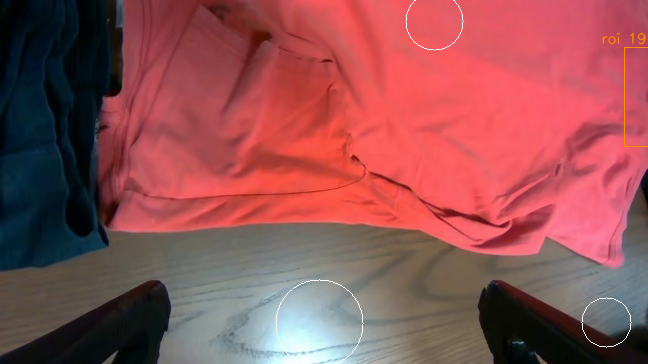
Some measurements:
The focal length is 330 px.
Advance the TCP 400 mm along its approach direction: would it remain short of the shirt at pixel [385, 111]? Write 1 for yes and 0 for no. 0
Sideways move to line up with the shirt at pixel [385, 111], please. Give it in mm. 65 mm to the right
